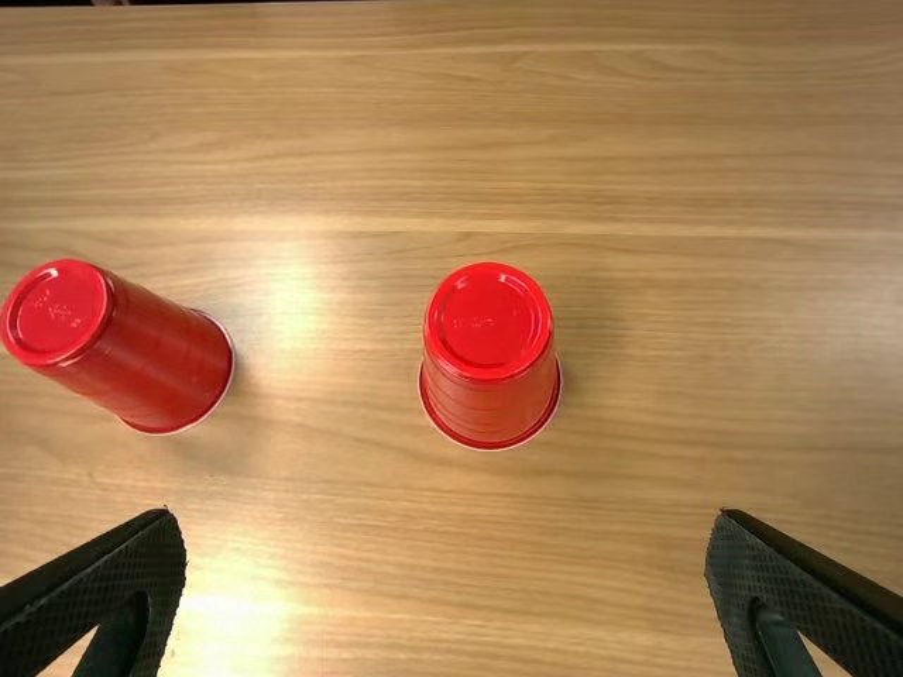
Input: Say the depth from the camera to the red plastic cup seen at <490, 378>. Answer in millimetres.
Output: 258 millimetres
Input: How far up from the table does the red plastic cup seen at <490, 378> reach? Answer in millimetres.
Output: 114 millimetres
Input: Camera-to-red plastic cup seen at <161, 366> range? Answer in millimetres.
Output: 332 millimetres
